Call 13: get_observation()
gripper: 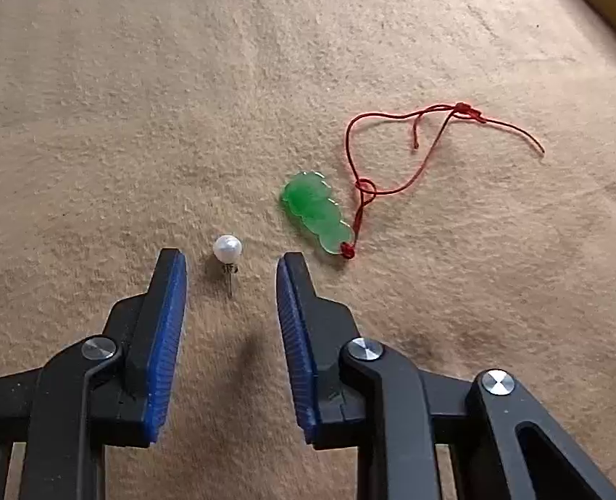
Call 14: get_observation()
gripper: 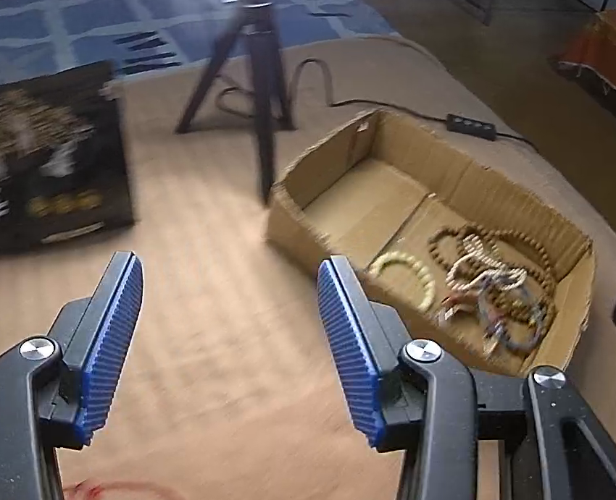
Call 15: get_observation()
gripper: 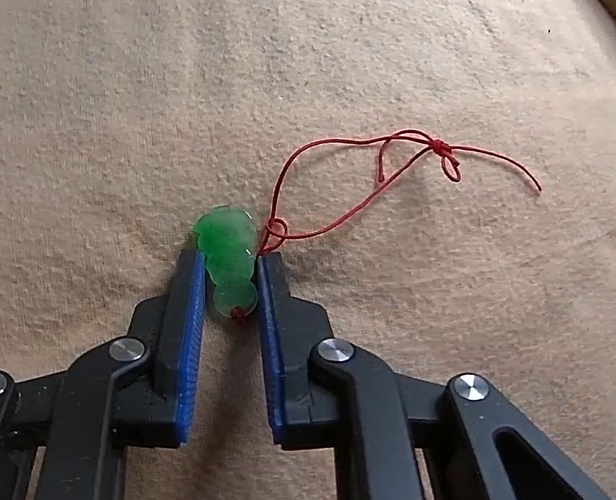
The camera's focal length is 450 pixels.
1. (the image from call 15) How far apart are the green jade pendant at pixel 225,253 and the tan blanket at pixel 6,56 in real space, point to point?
~4.0 inches
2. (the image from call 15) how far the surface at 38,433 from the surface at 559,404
~6.5 inches
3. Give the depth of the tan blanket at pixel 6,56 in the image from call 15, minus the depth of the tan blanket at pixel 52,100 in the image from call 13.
-1.0 inches
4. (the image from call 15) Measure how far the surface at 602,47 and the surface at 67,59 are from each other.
~11.2 inches
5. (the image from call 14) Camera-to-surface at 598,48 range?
~51.2 inches
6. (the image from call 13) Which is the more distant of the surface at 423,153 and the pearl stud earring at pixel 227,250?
the surface at 423,153
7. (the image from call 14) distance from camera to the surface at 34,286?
~11.7 inches
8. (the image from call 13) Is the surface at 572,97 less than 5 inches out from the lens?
no
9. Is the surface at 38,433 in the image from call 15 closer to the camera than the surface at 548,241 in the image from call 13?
yes
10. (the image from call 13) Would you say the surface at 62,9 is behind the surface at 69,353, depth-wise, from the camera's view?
yes
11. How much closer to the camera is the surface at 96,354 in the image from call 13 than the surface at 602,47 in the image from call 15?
5.2 inches
